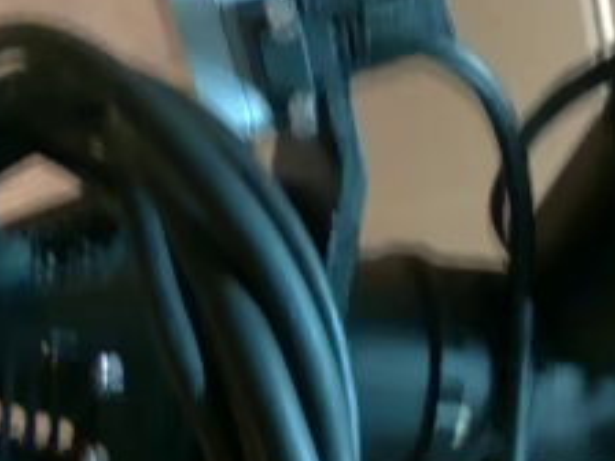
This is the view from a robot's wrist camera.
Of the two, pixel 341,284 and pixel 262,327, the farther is pixel 341,284.
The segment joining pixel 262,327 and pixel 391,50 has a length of 4.0 inches.
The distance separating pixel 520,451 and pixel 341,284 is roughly 2.5 inches.
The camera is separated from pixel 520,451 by 8.2 inches.
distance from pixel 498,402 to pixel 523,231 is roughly 1.6 inches
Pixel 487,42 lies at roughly 35.2 inches from the camera.
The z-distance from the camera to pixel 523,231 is 8.0 inches.
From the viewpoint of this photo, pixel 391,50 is 6.9 inches away.
